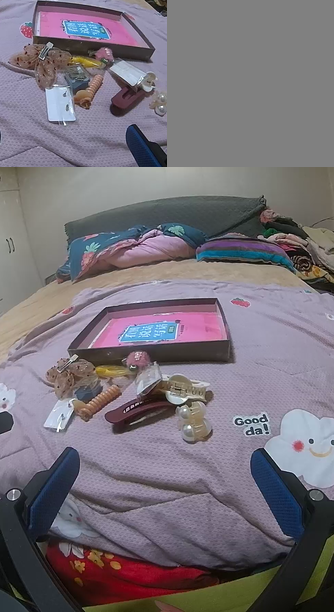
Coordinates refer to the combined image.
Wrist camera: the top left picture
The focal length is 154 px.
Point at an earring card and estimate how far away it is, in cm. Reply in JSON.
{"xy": [59, 105], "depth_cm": 23.0}
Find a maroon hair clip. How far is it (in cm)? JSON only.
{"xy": [128, 98], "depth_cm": 25.5}
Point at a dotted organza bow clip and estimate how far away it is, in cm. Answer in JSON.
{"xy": [43, 64], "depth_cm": 25.2}
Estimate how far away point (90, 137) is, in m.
0.208
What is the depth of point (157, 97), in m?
0.255
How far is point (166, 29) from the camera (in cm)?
56.0
